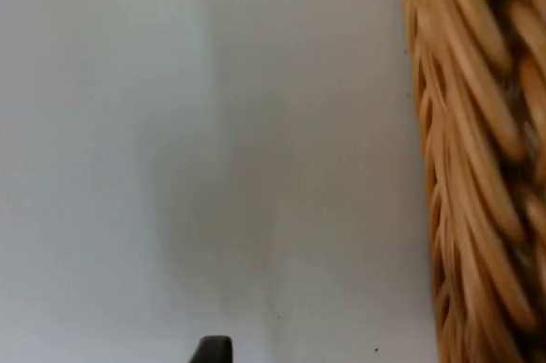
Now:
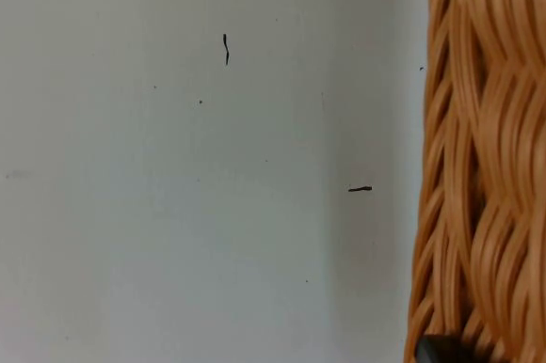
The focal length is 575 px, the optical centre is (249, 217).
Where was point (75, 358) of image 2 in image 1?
out of view
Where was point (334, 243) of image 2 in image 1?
out of view
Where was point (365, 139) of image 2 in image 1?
out of view
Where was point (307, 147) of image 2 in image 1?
out of view
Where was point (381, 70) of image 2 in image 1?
out of view
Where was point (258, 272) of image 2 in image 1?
out of view
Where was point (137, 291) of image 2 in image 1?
out of view
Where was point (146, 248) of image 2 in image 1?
out of view
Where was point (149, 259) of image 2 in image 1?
out of view
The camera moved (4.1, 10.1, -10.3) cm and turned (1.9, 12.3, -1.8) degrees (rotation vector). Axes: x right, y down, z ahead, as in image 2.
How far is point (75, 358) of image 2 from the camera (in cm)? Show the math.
In image 1: out of view, so can't triangulate
Depth by eye ≈ 26.1 cm
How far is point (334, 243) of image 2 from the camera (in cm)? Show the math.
In image 1: out of view, so can't triangulate
Depth by eye ≈ 29.9 cm
